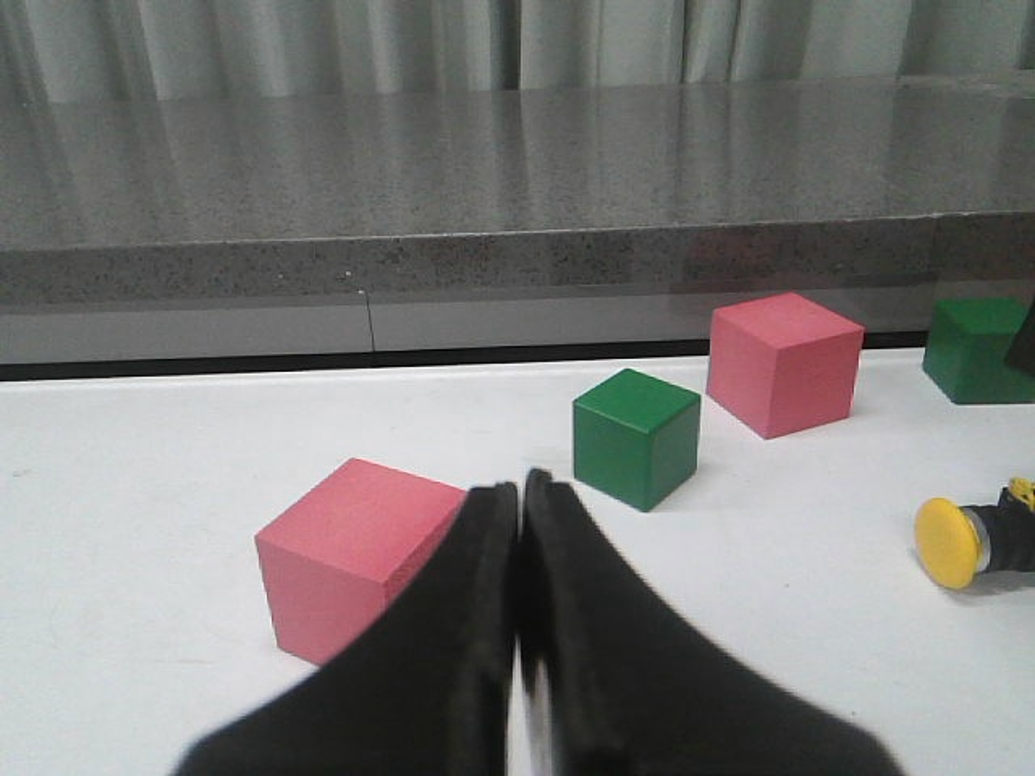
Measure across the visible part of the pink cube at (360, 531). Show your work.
Physical size ≈ 8.1 cm
Edges: (271, 620), (417, 475)
Apparent size = √((417 − 271)² + (620 − 475)²) = 206 px
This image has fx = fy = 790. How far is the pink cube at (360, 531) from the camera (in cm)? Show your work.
Depth = focal length × physical size ÷ apparent size = 790 × 8.1 ÷ 206 = 31.1 cm
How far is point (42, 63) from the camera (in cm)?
106.1
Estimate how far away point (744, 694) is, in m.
0.065
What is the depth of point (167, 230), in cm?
54.1
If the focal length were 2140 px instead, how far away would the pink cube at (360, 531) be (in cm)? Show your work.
Depth = focal length × physical size ÷ apparent size = 2140 × 8.1 ÷ 206 = 84.1 cm
